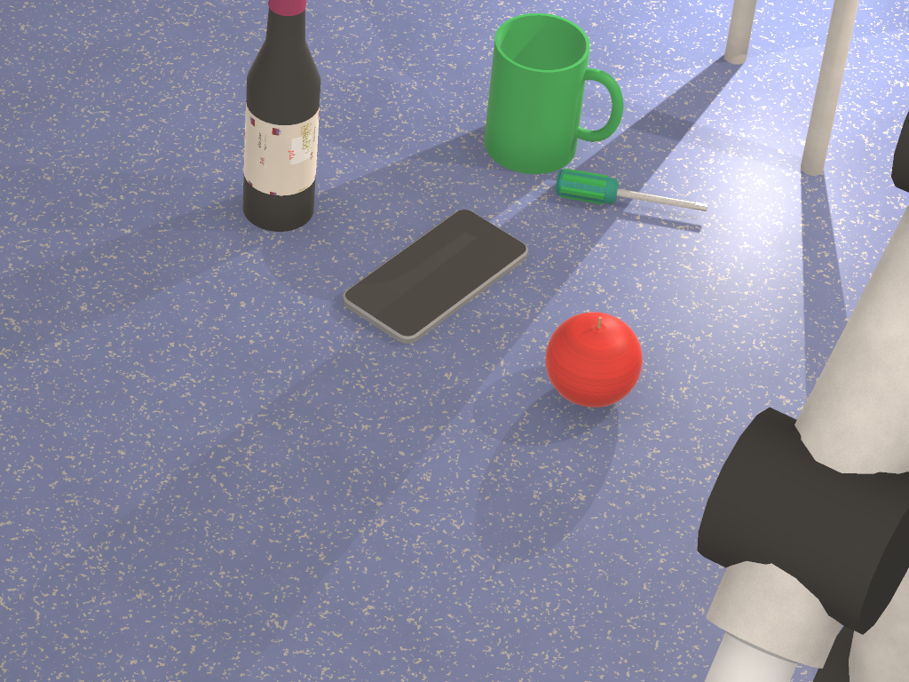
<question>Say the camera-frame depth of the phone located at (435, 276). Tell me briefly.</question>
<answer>Roughly 240 cm.</answer>
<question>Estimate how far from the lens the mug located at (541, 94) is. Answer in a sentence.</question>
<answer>It's 246 cm away.</answer>
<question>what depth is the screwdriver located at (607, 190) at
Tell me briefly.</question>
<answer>About 248 cm.</answer>
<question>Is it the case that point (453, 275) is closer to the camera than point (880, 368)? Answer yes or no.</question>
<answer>No.</answer>
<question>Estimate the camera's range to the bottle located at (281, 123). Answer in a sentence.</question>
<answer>It's 236 cm away.</answer>
